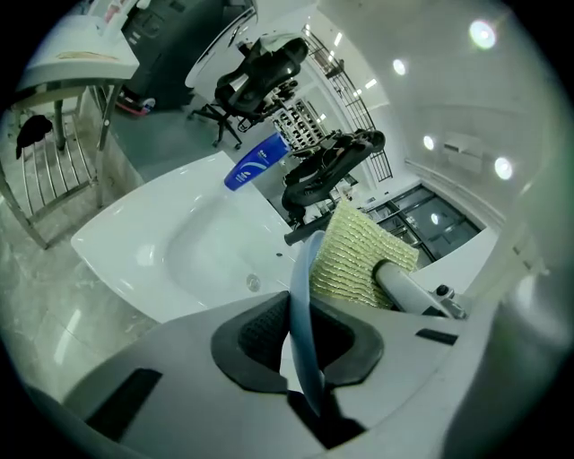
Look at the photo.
Q1. The spot at (361, 197) and the scrubber at (359, 256): which of them is farther from the lens? Reply in plain English.
A1. The spot at (361, 197) is further away.

Q2. Checking: how far is the spot at (396, 227) from my camera right now, in meters? Reply in plain English.
A2. That's 4.21 m.

Q3. Can you tell if the spot at (398, 268) is more than 0.06 m away from the camera?
A3. Yes

Q4. Camera distance of the spot at (255, 116), in meters? Reply in plain English.
A4. Looks like 1.05 m.

Q5. how far away is the spot at (300, 118) from the camera in this shot
Answer in meters. Reply in plain English.
A5. Somewhere near 4.29 m.

Q6. Camera distance of the spot at (413, 186), in meters? Reply in plain English.
A6. 4.49 m, roughly.

Q7. Would the spot at (199, 196) be more than 0.5 m from the camera in this shot?
A7. No

Q8. Straight-line distance, the spot at (398, 268) to the scrubber at (359, 256), in meters? Reply in plain English.
A8. About 0.04 m.

